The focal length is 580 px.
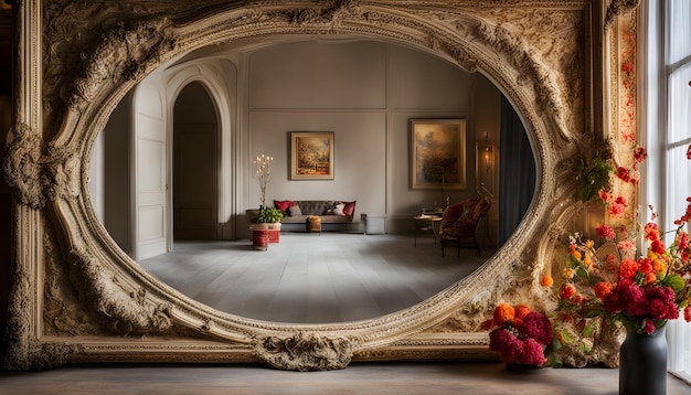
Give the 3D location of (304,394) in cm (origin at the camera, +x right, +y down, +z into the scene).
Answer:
(-24, 116, 345)

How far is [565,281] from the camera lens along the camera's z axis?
4145 mm

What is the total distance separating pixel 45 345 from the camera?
3889 millimetres

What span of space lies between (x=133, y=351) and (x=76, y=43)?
2138 mm

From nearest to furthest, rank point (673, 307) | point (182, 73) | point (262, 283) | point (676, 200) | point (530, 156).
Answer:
point (673, 307), point (676, 200), point (262, 283), point (530, 156), point (182, 73)

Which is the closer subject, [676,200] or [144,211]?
[676,200]

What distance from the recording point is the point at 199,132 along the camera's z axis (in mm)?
13445

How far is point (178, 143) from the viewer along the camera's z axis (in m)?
13.4

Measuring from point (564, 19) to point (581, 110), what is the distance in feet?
2.15

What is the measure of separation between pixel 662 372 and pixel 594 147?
5.05ft

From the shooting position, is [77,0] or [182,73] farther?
[182,73]

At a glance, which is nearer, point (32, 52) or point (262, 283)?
point (32, 52)

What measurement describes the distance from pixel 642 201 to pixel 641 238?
0.26 meters

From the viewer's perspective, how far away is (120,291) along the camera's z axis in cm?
400

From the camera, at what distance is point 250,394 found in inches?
135

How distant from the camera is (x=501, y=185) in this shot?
9.86 m

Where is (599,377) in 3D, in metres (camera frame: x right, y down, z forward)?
(1.63, 1.16, 3.75)

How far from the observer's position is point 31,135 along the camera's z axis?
12.8 ft

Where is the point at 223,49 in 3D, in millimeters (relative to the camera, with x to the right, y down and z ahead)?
(-2116, -2576, 10148)

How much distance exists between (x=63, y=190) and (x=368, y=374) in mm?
2378

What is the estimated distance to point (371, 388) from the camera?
11.6 feet

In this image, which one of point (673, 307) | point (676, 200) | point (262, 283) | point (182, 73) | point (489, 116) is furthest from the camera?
point (489, 116)

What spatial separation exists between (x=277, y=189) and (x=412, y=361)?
34.0 ft
